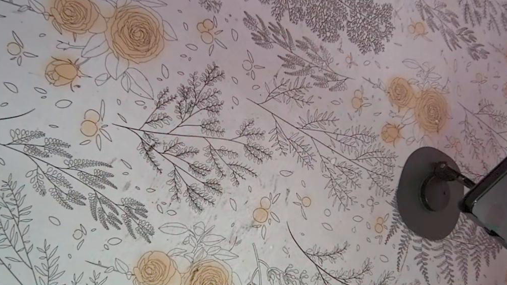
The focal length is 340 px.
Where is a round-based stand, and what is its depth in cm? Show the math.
Position in the image: (428, 196)
Edges: (422, 237), (437, 149)
Span in the image = √((437 − 422)² + (237 − 149)²) = 89 px
True span ≈ 8.1 cm
Distance = focal length × true span / span in the image = 340 × 8.1 / 89 = 30.9 cm
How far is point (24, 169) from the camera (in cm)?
21.6
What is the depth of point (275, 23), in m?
0.278
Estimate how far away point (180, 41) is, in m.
0.252
